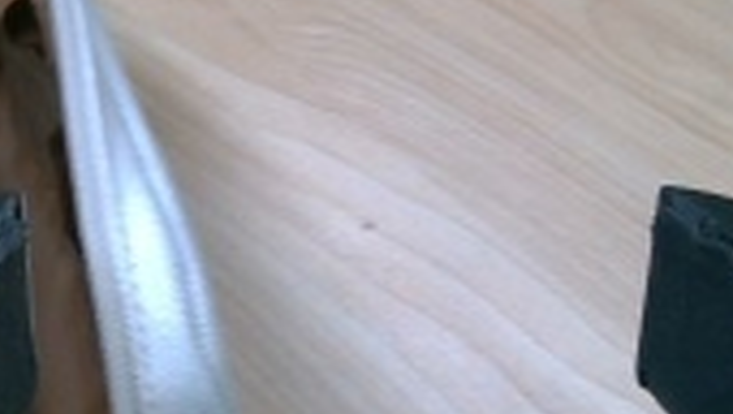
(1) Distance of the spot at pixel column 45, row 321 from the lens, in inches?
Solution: I'd estimate 9.5in.
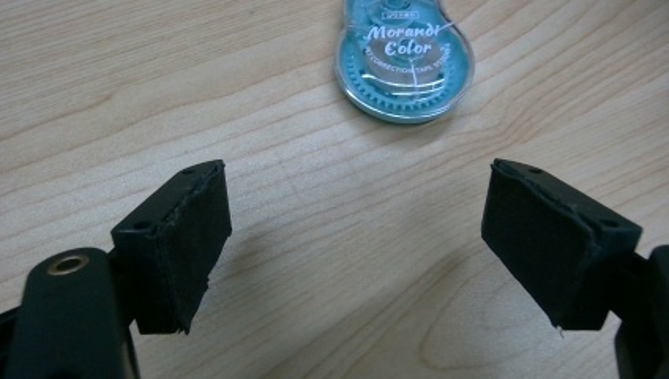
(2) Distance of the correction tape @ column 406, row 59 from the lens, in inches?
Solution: I'd estimate 4.7in.
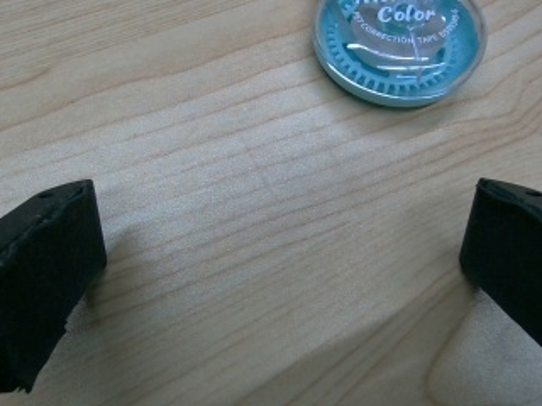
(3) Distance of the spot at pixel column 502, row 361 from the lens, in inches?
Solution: I'd estimate 3.5in.
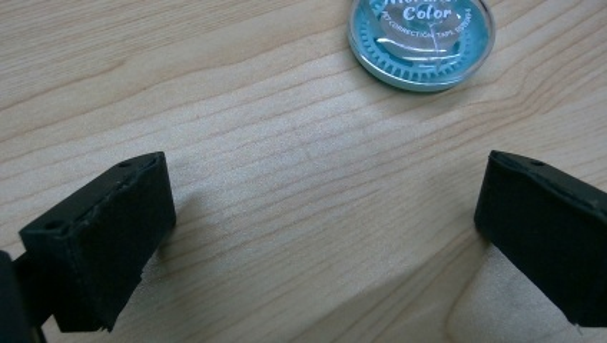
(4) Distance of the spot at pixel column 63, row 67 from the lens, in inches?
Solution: I'd estimate 4.5in.
